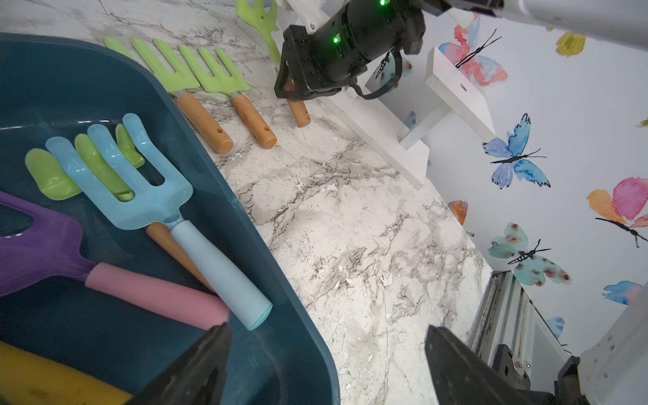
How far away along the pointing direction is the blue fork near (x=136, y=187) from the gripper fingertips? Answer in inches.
4.8
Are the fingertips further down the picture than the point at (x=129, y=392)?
no
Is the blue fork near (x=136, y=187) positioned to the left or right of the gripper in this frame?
left
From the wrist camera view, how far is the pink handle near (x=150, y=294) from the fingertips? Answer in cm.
15.8
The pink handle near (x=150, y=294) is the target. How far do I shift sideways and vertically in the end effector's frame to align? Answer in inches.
left by 5.3, then down by 1.9
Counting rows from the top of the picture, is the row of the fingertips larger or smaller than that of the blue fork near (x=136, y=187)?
larger
